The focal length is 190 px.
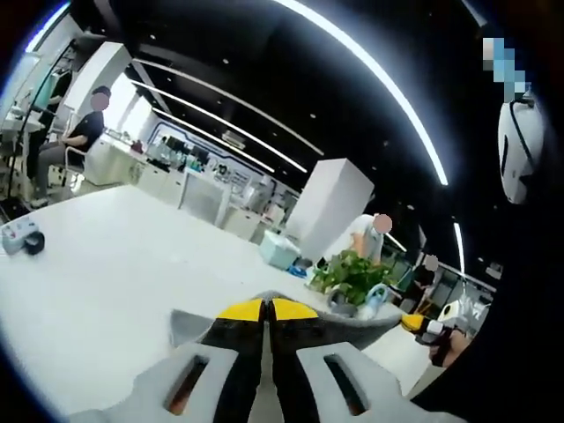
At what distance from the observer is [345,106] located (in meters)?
2.348

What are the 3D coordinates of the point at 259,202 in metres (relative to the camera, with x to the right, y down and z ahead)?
(-0.298, -0.246, 3.818)

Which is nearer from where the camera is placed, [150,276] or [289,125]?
[150,276]

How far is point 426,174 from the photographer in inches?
95.56

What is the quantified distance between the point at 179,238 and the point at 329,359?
738 mm

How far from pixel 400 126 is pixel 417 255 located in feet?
5.893

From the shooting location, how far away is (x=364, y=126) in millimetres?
2527

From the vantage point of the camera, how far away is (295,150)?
4796mm

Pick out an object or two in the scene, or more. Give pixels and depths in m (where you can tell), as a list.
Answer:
- teal box (280, 251): 0.974 m
- white spray bottle (374, 295): 0.697 m
- grey towel (187, 324): 0.287 m
- potted plant (348, 269): 0.803 m
- white table (97, 273)

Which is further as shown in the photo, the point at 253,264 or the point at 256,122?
the point at 256,122

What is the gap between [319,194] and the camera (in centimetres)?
377.5

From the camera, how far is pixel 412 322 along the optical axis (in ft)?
0.738

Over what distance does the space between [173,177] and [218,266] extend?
234.8 cm

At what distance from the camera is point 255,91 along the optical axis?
3002 mm

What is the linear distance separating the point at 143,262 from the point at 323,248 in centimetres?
350.8

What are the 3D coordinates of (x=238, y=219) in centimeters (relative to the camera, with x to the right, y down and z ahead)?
(-54.7, 8.6, 283.2)

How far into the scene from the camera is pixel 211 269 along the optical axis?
59.0cm

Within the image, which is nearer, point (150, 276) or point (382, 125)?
point (150, 276)
